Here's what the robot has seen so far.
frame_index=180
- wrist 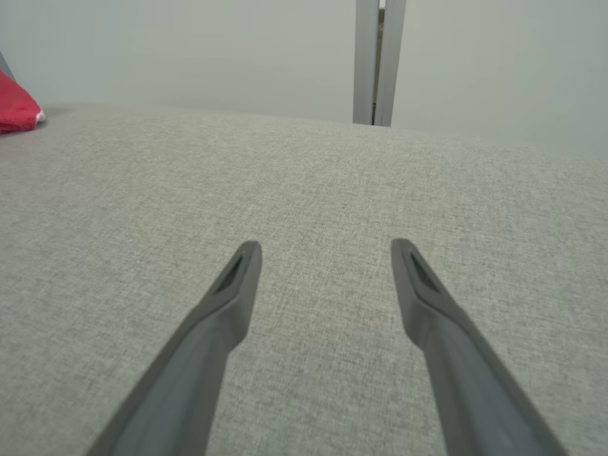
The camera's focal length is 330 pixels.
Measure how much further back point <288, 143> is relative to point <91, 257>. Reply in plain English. The depth of point <288, 143> minus the depth of point <91, 257> comes out to 10.0 cm.
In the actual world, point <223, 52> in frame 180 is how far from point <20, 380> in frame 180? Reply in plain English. The straight-line distance between point <223, 52> in frame 180 and point <20, 380> in frame 180 is 65.3 cm.
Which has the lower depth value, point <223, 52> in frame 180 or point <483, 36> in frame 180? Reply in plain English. Measured from the camera, the closer of point <223, 52> in frame 180 and point <483, 36> in frame 180 is point <483, 36> in frame 180.
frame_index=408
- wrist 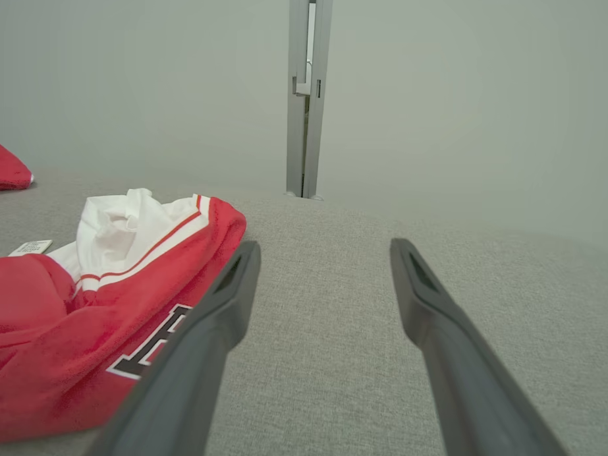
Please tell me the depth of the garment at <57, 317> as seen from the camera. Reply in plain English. Seen from the camera, the garment at <57, 317> lies at a depth of 18.8 cm.
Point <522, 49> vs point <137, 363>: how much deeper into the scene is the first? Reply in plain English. The difference in camera distance, point <522, 49> minus point <137, 363>, is 37.2 cm.
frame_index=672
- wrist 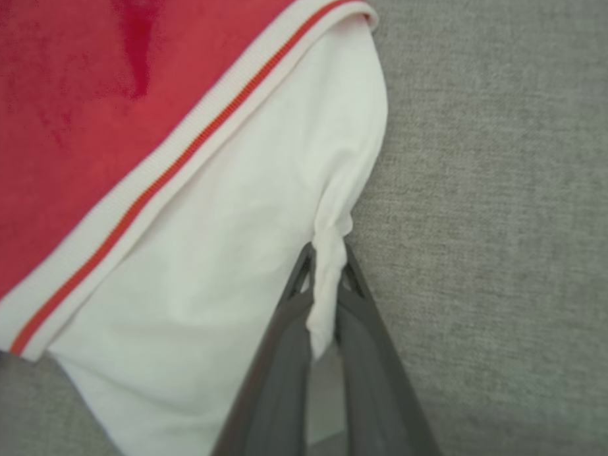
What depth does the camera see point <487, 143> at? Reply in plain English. The depth at point <487, 143> is 9.6 cm.
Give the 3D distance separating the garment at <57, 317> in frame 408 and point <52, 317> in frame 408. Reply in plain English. Measured point to point, the garment at <57, 317> in frame 408 and point <52, 317> in frame 408 are 0.3 cm apart.
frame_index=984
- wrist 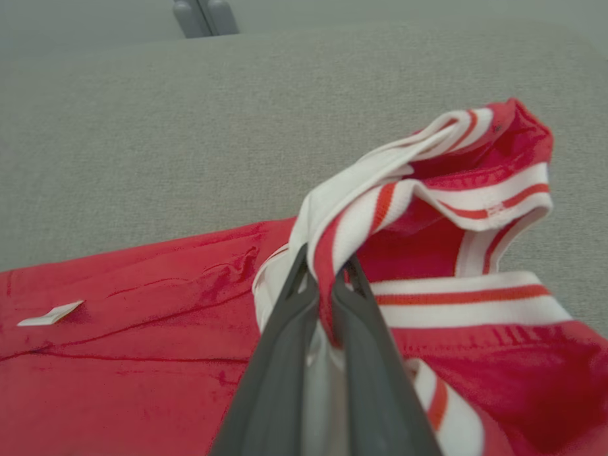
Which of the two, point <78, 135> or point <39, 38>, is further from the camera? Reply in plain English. As for point <78, 135> and point <39, 38>, the farther away is point <39, 38>.
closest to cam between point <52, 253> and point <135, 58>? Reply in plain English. Point <52, 253> and point <135, 58> differ in depth, and the closer of them is point <52, 253>.
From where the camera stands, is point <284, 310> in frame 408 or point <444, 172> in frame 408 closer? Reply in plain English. From the camera's viewpoint, the closer of point <284, 310> in frame 408 and point <444, 172> in frame 408 is point <284, 310> in frame 408.
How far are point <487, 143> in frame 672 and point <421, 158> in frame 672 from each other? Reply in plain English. As the crow flies, point <487, 143> in frame 672 to point <421, 158> in frame 672 is 2.0 cm.
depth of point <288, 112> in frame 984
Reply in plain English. The camera is separated from point <288, 112> in frame 984 by 29.8 cm.
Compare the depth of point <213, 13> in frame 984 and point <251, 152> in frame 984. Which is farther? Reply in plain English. Out of point <213, 13> in frame 984 and point <251, 152> in frame 984, the one further from the camera is point <213, 13> in frame 984.
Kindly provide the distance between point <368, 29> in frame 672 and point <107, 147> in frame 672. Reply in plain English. Point <368, 29> in frame 672 and point <107, 147> in frame 672 sit about 9.2 cm from each other.
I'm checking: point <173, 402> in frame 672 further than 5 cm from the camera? yes
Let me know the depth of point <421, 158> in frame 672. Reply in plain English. By my estimate, point <421, 158> in frame 672 is 9.8 cm from the camera.
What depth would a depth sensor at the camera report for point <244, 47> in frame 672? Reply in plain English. Point <244, 47> in frame 672 sits 10.3 cm from the camera.
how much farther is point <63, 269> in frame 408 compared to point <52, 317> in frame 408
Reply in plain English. Point <63, 269> in frame 408 sits deeper in the scene than point <52, 317> in frame 408, by 9.3 cm.
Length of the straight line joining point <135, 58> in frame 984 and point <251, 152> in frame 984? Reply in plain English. The straight-line distance between point <135, 58> in frame 984 and point <251, 152> in frame 984 is 20.2 cm.
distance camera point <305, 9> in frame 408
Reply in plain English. Point <305, 9> in frame 408 sits 61.3 cm from the camera.
